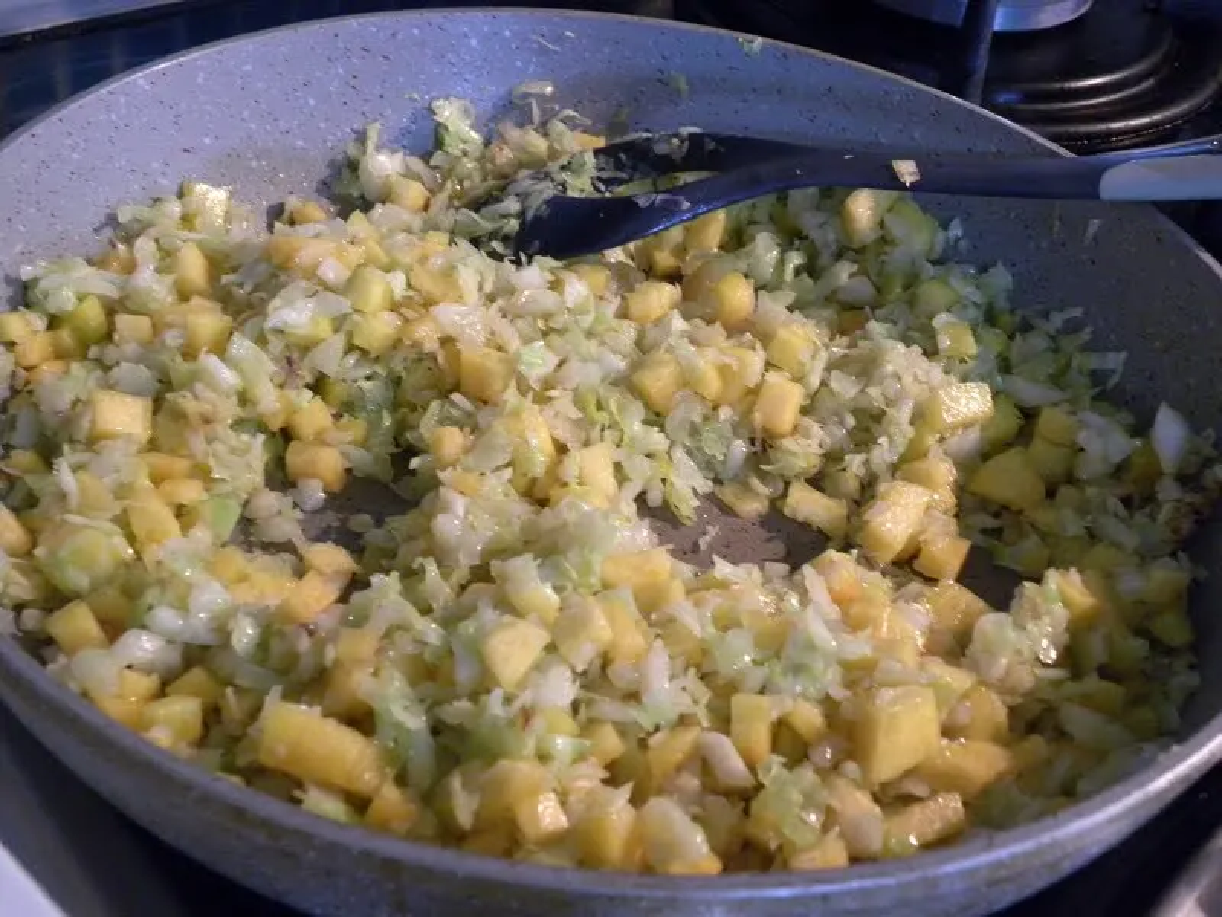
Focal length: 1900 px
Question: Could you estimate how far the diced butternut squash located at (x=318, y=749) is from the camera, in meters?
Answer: 0.385 meters from the camera.

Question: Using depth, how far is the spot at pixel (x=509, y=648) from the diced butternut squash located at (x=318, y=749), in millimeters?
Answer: Best guess: 46 millimeters.

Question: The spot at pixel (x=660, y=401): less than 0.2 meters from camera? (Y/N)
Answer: N

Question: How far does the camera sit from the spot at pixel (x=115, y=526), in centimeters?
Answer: 44.1 centimeters or so.

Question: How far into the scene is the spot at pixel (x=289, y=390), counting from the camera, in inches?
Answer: It's about 19.4 inches away.

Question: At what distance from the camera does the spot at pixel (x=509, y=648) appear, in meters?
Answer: It's 0.404 meters away.

